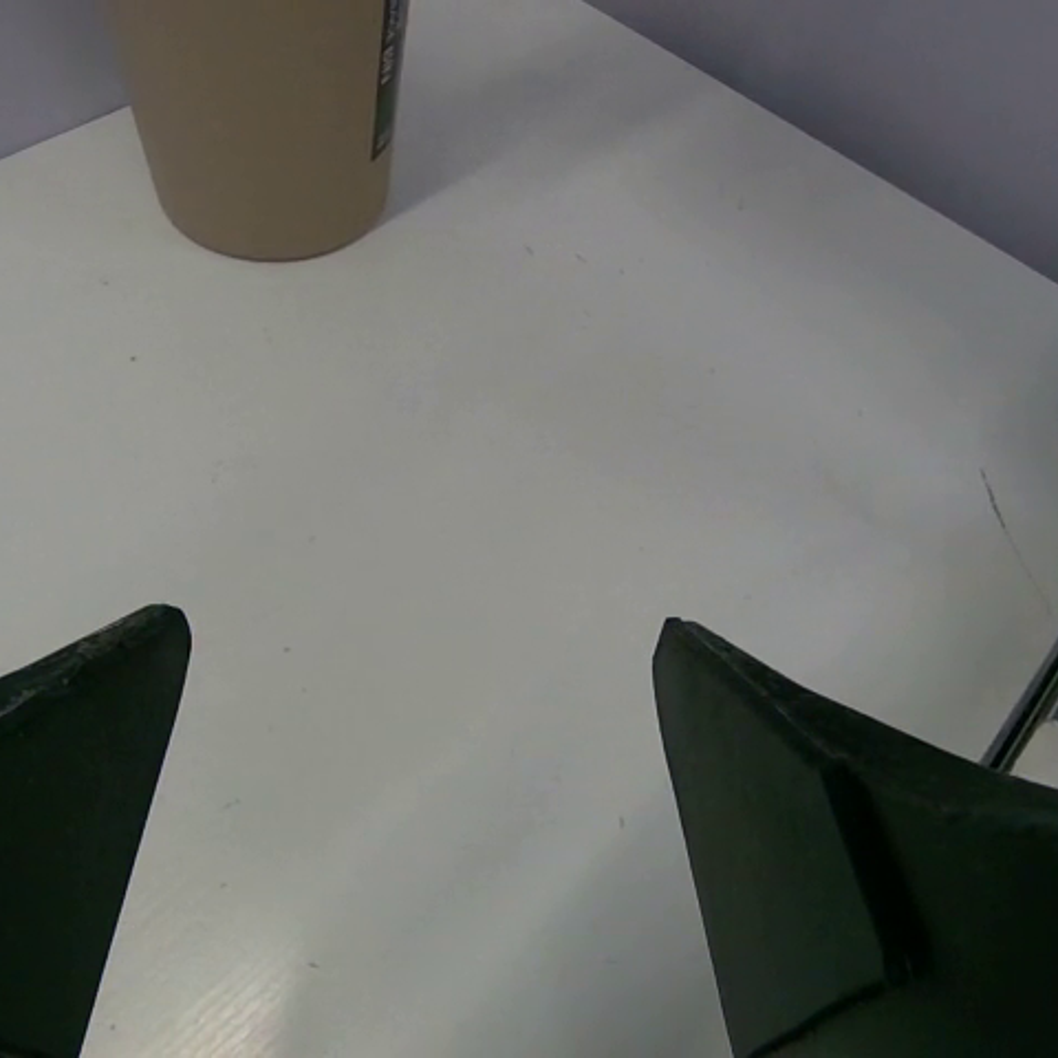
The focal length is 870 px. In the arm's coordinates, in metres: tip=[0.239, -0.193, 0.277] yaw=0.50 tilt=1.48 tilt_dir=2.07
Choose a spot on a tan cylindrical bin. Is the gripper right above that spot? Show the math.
Tan cylindrical bin: at (263, 98)
Spot straight below the gripper: (376, 923)
Gap right in the image ~ -0.088 m
Gap up in the image ~ 0.381 m
Image right, in the arm's axes = (cos(yaw), sin(yaw)) = (cos(0.50), sin(0.50)) = (0.878, 0.479)
Image up, in the arm's axes = (-sin(yaw), cos(yaw)) = (-0.479, 0.878)
Move = gap right * image right + gap up * image up = -0.088 * (0.878, 0.479) + 0.381 * (-0.479, 0.878) = (-0.260, 0.292) m
Target = tip + move = (0.239, -0.193) + (-0.260, 0.292) = (-0.021, 0.099) m
Distance to move = sqrt((-0.260)**2 + 0.292**2) = 0.391 m
Lined up (within 0.02 m)? 0.391 >= 0.02, so no
